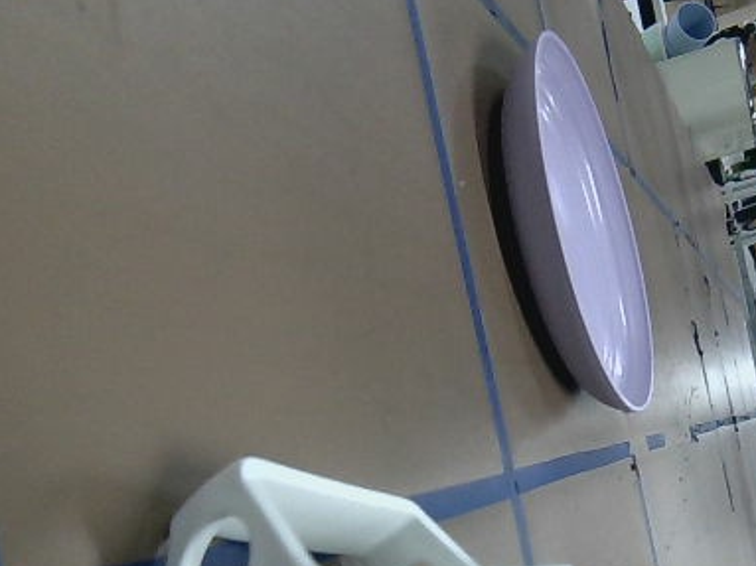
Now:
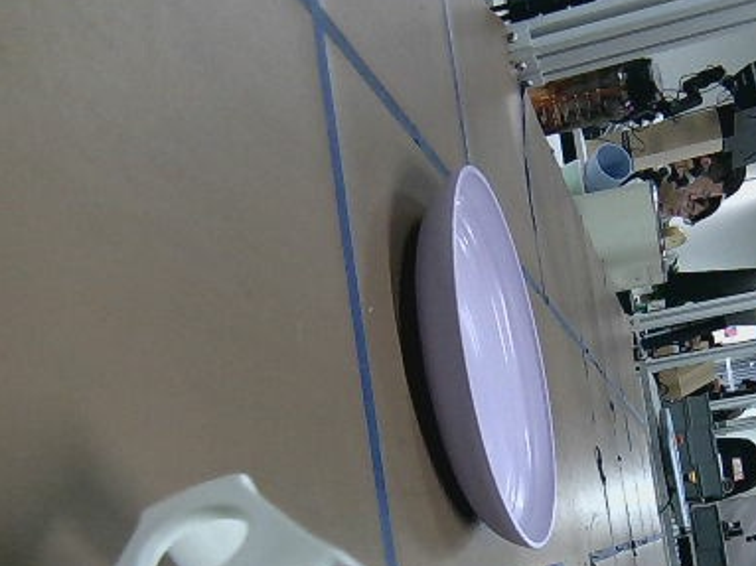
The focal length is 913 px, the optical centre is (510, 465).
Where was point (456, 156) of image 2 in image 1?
[533, 24]
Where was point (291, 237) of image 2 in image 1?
[383, 114]
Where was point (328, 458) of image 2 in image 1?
[435, 325]
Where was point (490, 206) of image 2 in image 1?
[571, 73]
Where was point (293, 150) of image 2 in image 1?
[377, 28]
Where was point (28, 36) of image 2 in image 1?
out of view
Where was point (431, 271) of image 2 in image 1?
[517, 141]
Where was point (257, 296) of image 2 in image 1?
[358, 172]
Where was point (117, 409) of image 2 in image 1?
[251, 276]
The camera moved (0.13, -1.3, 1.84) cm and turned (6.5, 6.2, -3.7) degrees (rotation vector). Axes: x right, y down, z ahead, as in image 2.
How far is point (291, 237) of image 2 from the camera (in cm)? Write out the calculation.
In image 1: (383, 114)
Lens distortion: small
With the camera's turn undone = (383, 114) rotated by (-6.5, -6.2, 3.7) degrees = (306, 212)
Shift in y = 212 − 237 = -25 px
Pixels from centre = 212 − 465 = -253 px
Depth = (focal length × move down − pixels from centre × move ahead) / shift = (913 × (-1.3) − (-253) × 1.84) / (-25) = (-1186.9 − (-465.52)) / (-25) = -721.38 / (-25) = 28.9 cm
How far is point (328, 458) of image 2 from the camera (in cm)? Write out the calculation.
In image 1: (435, 325)
Lens distortion: small
With the camera's turn undone = (435, 325) rotated by (-6.5, -6.2, 3.7) degrees = (342, 421)
Shift in y = 421 − 458 = -37 px
Pixels from centre = 421 − 465 = -44 px
Depth = (focal length × move down − pixels from centre × move ahead) / shift = (913 × (-1.3) − (-44) × 1.84) / (-37) = (-1186.9 − (-80.96)) / (-37) = -1105.94 / (-37) = 29.9 cm
